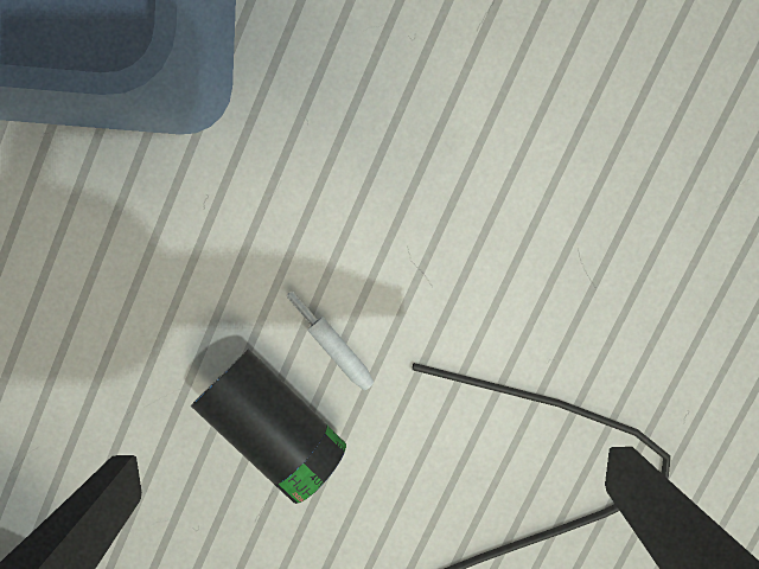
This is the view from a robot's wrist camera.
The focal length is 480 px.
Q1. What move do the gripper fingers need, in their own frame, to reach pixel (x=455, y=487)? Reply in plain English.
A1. 1.6 in to the right, 3.3 in down and 4.1 in forward, relative to the hand.

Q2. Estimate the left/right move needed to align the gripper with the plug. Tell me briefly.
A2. About 0.7 in to the left.

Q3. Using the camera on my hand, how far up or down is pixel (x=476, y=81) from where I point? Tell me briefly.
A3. 4.1 in up.

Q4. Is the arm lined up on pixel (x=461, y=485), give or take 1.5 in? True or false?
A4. false

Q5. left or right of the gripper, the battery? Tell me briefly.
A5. Easy: left.

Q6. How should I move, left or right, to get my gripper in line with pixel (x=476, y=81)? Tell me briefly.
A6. right

